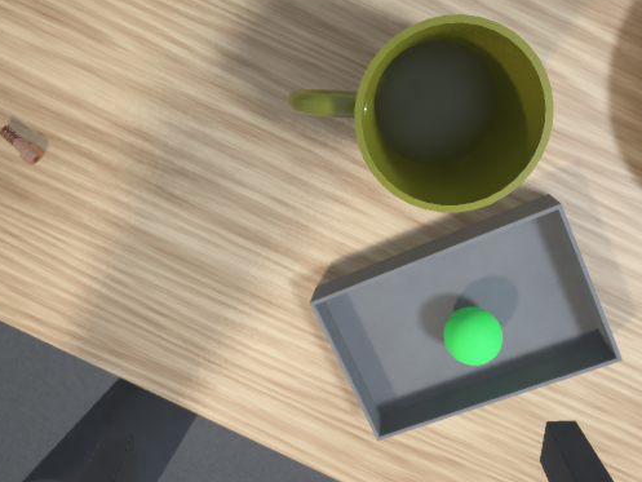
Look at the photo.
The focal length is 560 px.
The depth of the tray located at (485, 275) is 35 cm.
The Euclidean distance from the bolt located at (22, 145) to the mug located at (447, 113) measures 27 cm.
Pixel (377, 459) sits 40 cm from the camera.
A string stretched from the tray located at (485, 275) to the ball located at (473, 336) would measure 4 cm.
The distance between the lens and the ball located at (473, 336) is 32 cm.
